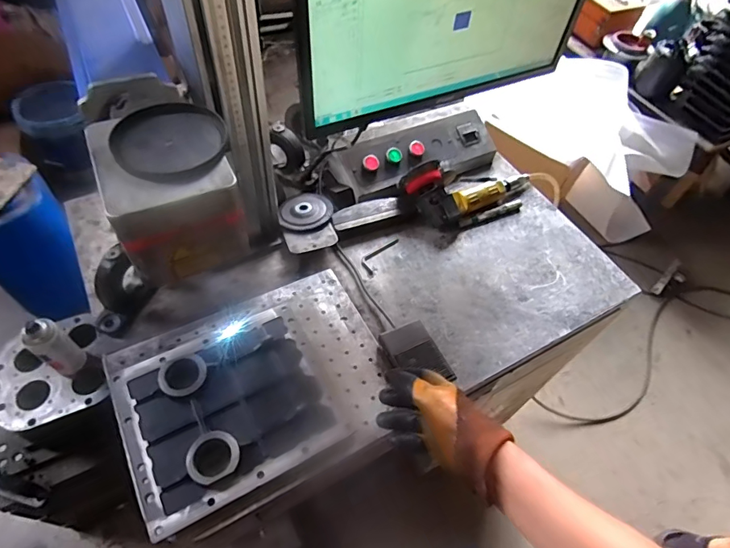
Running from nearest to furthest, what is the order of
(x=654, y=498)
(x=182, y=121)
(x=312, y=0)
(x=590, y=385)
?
(x=182, y=121) < (x=312, y=0) < (x=654, y=498) < (x=590, y=385)

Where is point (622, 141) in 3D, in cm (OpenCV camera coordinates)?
(93.0, -47.7, 161.6)

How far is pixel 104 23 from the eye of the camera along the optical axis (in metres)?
0.518

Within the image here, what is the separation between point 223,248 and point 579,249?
2.106 ft

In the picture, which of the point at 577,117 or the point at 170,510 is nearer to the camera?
the point at 170,510

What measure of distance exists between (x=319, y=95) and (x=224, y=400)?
40.0 centimetres

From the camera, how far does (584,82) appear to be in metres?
1.580

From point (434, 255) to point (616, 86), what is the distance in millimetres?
1274

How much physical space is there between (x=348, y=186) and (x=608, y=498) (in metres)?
1.153

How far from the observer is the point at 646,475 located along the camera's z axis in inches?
51.39

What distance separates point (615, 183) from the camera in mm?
1515

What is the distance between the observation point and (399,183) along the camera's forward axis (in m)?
0.781

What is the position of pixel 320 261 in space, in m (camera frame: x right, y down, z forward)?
(-0.072, -0.021, 0.728)

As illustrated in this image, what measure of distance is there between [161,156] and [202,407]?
322mm

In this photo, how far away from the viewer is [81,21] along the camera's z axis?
1.710ft

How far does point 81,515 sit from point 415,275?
1.031 meters

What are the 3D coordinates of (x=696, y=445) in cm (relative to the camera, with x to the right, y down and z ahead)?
(102.6, 53.3, 138.8)

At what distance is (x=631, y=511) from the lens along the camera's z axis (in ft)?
4.073

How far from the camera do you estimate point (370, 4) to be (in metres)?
0.500

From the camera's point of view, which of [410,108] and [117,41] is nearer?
[117,41]

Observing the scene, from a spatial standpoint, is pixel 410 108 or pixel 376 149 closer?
pixel 410 108

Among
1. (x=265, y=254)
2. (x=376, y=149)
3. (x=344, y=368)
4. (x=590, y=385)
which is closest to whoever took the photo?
(x=344, y=368)

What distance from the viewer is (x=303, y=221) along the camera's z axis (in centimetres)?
74.4
